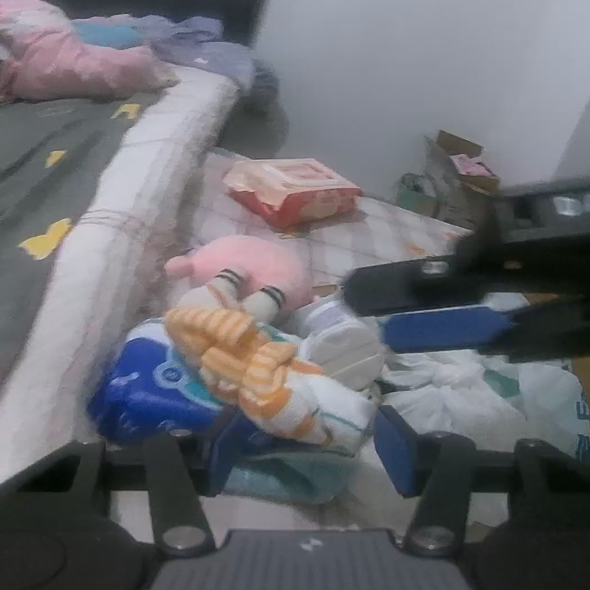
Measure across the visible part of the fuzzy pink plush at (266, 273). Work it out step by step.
Real size: about 9.9 cm
Edge pixels: (194, 251), (312, 288)
Size in the image = sqrt((312 - 194)^2 + (288 - 251)^2) = 124 px
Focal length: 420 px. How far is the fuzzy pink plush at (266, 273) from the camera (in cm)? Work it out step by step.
Depth = focal length * real size / size in the image = 420 * 9.9 / 124 = 33.5 cm
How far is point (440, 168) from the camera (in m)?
1.89
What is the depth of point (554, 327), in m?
0.17
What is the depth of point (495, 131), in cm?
188.4
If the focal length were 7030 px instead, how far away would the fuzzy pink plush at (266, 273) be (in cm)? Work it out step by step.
Depth = focal length * real size / size in the image = 7030 * 9.9 / 124 = 561.3 cm
